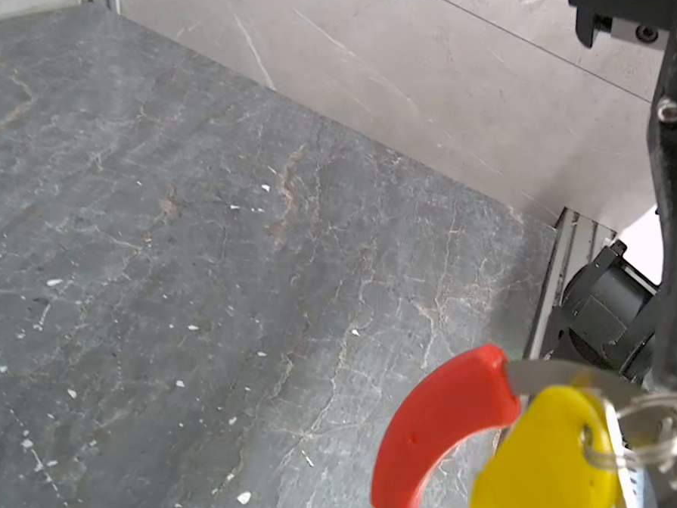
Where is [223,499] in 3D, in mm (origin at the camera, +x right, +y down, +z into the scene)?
(-68, 148, 357)

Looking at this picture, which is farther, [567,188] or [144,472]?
[567,188]

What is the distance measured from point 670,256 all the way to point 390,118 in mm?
708

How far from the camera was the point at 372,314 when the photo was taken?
0.488 m

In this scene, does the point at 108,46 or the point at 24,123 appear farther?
the point at 108,46

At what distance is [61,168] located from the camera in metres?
0.574

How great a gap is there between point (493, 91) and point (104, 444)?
552 millimetres

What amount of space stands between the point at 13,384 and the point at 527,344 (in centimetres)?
39.8

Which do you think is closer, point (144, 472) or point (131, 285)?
point (144, 472)

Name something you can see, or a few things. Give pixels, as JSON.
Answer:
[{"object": "red sleeve", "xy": [442, 431]}, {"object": "yellow key", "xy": [541, 498]}]

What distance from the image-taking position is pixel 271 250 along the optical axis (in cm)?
53.3

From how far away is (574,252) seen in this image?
610 mm

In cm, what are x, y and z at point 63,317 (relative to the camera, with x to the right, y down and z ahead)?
(-19.0, 4.5, 44.8)

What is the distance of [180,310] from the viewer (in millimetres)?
467

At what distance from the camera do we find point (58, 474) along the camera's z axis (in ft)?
1.193

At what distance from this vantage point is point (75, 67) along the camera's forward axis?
2.336ft

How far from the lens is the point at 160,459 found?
37.4 centimetres

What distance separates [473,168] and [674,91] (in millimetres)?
653
